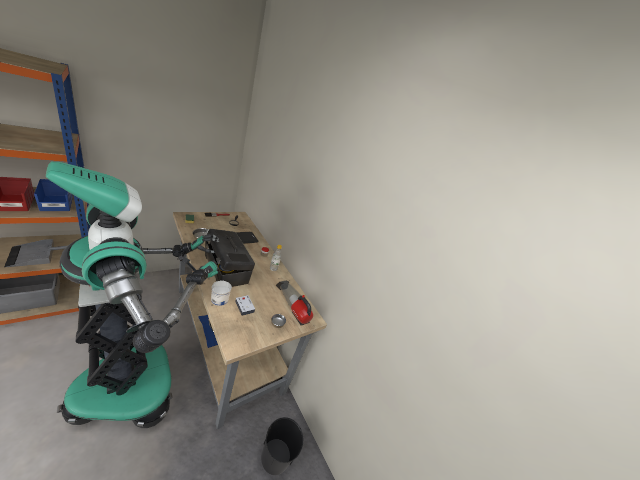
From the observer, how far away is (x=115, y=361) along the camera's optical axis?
1.330 m

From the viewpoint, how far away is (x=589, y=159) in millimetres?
680

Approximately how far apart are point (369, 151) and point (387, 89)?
0.277m

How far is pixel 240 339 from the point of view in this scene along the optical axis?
1356 millimetres

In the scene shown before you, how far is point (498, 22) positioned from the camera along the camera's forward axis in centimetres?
81.5

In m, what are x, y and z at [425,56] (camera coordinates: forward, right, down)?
(1.010, 0.424, -0.738)

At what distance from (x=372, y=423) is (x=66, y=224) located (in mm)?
2714

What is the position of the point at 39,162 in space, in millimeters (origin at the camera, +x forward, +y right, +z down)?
(1772, -1979, -547)

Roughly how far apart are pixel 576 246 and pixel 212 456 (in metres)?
2.164

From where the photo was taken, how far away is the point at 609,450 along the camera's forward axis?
0.690 metres

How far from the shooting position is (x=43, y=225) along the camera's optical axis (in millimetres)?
1982

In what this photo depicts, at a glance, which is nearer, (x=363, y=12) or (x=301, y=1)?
(x=363, y=12)

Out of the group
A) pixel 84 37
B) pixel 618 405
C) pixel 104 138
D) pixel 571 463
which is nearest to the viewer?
pixel 618 405

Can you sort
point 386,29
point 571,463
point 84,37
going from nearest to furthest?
point 571,463
point 386,29
point 84,37

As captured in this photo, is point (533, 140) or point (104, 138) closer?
point (533, 140)

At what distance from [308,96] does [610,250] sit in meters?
1.595

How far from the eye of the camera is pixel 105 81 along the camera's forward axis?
1725 mm

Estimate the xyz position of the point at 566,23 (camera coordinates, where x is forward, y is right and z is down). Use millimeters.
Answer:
(696, 683, -600)

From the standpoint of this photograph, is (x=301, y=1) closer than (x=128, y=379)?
No

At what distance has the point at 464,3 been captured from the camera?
88.8 cm

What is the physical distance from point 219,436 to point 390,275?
1623mm

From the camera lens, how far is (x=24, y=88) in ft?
5.098

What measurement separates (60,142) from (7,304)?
1.270 metres
